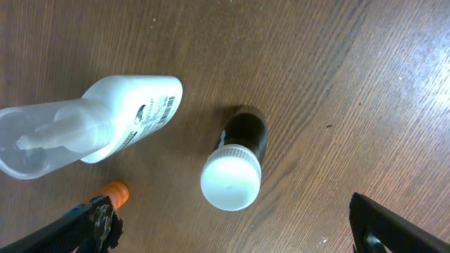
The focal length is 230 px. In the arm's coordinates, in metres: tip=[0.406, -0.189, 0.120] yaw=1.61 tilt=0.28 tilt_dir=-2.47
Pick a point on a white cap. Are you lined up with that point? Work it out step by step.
White cap: at (235, 168)
Going straight down, the gripper lands at: (228, 191)
Offset right in the picture: about 0.003 m
Offset up in the picture: about 0.012 m
Picture right, in the arm's axes = (cos(yaw), sin(yaw)) = (cos(1.61), sin(1.61)) = (-0.039, 0.999)
Picture up, in the arm's axes = (-sin(yaw), cos(yaw)) = (-0.999, -0.039)
Move = offset right * picture right + offset up * picture up = 0.003 * (-0.039, 0.999) + 0.012 * (-0.999, -0.039) = (-0.012, 0.003) m
Target = tip + move = (0.406, -0.189) + (-0.012, 0.003) = (0.394, -0.186) m
Length of the move = sqrt((-0.012)^2 + 0.003^2) = 0.012 m
Lined up (within 0.02 m)? 0.012 < 0.02, so yes
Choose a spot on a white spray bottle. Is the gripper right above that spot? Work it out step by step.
White spray bottle: at (98, 125)
Going straight down, the gripper lands at: (228, 191)
Offset right in the picture: about -0.070 m
Offset up in the picture: about 0.029 m
Picture right, in the arm's axes = (cos(yaw), sin(yaw)) = (cos(1.61), sin(1.61)) = (-0.039, 0.999)
Picture up, in the arm's axes = (-sin(yaw), cos(yaw)) = (-0.999, -0.039)
Move = offset right * picture right + offset up * picture up = -0.070 * (-0.039, 0.999) + 0.029 * (-0.999, -0.039) = (-0.026, -0.071) m
Target = tip + move = (0.406, -0.189) + (-0.026, -0.071) = (0.380, -0.260) m
Length of the move = sqrt((-0.026)^2 + (-0.071)^2) = 0.076 m
Lined up (within 0.02 m)? 0.076 >= 0.02, so no
